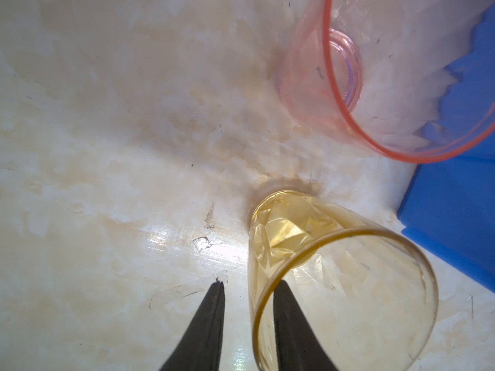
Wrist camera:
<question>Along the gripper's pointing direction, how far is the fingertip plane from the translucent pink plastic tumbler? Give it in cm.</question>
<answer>11.6</answer>
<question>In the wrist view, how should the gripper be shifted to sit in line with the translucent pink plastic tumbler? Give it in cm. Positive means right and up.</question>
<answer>[+12.6, +8.1]</answer>
